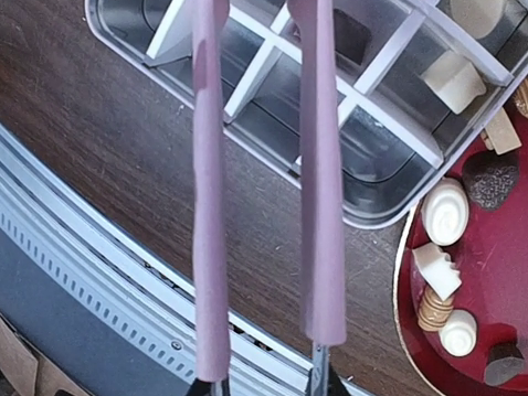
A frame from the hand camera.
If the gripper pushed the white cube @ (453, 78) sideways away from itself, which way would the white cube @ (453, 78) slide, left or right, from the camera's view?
right
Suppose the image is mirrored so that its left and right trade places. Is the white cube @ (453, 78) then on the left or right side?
left
